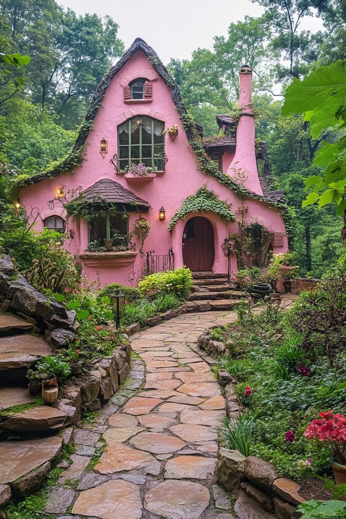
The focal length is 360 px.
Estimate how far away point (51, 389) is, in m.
3.238
